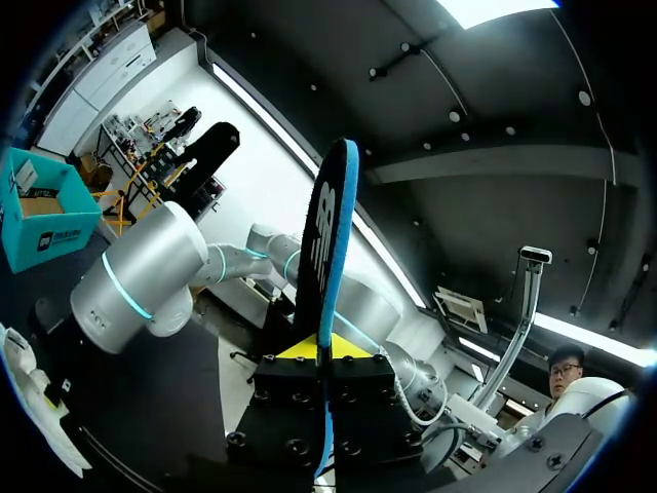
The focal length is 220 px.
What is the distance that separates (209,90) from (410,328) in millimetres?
5992

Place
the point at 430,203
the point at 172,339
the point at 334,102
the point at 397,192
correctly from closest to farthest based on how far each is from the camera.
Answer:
the point at 172,339
the point at 334,102
the point at 430,203
the point at 397,192

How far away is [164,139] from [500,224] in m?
4.168

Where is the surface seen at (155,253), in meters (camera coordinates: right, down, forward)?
(-0.174, 0.001, 0.170)

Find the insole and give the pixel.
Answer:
(323,231)

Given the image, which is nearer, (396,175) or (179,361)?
(179,361)

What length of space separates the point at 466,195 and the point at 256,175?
9.516ft

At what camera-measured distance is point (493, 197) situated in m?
1.935

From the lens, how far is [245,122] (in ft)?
8.896

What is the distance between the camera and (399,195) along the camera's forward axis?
3.381 meters

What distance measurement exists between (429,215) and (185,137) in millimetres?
3904

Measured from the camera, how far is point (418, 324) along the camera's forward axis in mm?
4394

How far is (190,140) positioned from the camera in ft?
7.856

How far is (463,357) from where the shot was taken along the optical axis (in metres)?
4.739

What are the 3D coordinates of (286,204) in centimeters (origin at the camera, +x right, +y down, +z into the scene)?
(-59.7, -70.1, 316.7)

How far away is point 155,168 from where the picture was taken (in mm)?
1912

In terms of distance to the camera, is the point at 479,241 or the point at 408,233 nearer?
the point at 479,241

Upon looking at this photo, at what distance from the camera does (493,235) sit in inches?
90.28
